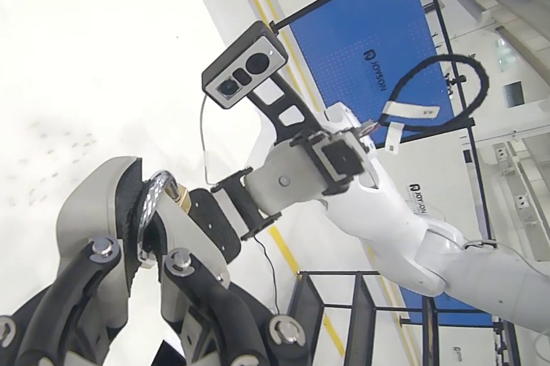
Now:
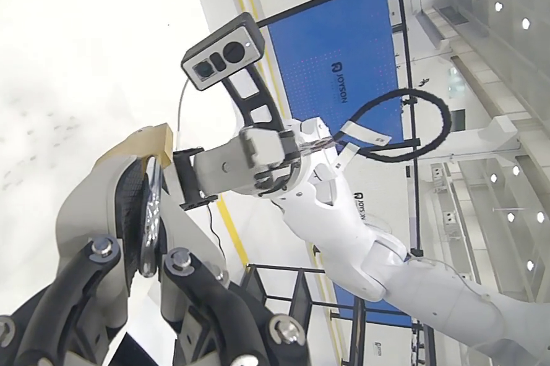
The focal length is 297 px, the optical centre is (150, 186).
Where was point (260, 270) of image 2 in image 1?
[313, 277]
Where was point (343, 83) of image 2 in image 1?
[379, 71]
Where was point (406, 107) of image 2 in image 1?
[454, 87]
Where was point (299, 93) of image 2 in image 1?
[332, 87]
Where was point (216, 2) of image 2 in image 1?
[231, 10]
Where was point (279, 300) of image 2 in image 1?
[338, 308]
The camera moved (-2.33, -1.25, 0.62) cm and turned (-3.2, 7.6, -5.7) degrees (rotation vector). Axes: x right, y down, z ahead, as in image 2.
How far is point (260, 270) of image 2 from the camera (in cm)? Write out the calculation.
Same point in image 1: (313, 277)
Lens distortion: small
With the camera's turn undone = (313, 277) rotated by (3.2, -7.6, 5.7) degrees = (255, 267)
Parallax in x = 255 − 260 = -5 px, too small to triangulate
Depth ≈ 254.8 cm
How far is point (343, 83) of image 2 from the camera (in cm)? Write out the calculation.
Same point in image 1: (379, 71)
Lens distortion: too large to triangulate
Depth ≈ 238.6 cm
